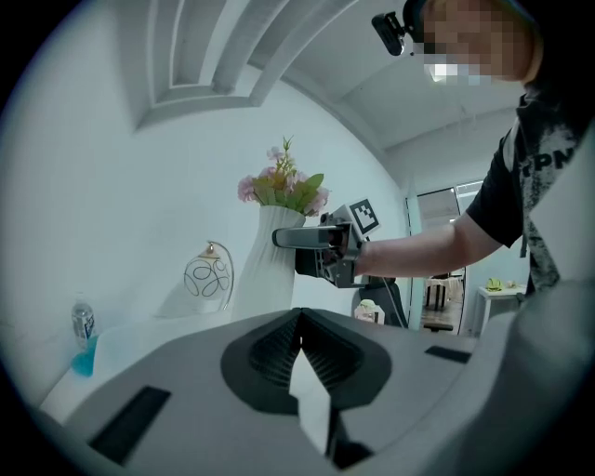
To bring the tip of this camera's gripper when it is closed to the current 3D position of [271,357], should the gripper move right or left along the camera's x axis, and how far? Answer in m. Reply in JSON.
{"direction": "left", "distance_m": 0.023}

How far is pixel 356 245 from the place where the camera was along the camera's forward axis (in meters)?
0.219

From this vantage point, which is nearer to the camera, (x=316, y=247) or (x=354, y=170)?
(x=316, y=247)

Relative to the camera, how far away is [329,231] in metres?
0.222

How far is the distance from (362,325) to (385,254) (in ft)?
0.765

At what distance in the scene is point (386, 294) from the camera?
1.066 meters

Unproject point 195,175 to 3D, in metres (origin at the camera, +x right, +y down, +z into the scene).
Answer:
(-0.406, -0.253, 0.455)

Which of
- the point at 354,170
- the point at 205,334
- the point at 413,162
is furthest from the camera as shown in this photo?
the point at 413,162

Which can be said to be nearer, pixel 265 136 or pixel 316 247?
pixel 316 247

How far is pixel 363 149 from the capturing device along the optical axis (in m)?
1.374

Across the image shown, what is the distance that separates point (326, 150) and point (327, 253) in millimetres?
1008

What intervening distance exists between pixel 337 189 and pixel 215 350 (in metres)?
1.054

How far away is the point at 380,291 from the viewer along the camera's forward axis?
1.053m

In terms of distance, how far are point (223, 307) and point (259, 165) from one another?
2.093 ft

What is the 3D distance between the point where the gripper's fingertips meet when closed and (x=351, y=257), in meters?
0.140

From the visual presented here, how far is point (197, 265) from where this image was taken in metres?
0.312

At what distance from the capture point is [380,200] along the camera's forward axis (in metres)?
1.443

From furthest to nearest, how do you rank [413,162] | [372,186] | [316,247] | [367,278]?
[413,162], [372,186], [367,278], [316,247]

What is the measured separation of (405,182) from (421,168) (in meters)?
0.401

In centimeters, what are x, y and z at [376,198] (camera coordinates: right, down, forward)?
(85.4, -44.1, 138.0)

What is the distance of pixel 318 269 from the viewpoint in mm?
265

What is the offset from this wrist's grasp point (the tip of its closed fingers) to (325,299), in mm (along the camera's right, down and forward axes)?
(155, 310, 680)

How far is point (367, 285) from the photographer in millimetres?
1001

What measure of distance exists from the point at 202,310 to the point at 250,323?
497mm

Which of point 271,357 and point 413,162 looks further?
point 413,162

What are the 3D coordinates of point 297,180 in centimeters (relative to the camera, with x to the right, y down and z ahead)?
(-0.2, -8.6, 19.8)

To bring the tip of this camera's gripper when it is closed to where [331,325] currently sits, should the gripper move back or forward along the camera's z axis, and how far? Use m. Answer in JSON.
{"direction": "back", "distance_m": 0.035}
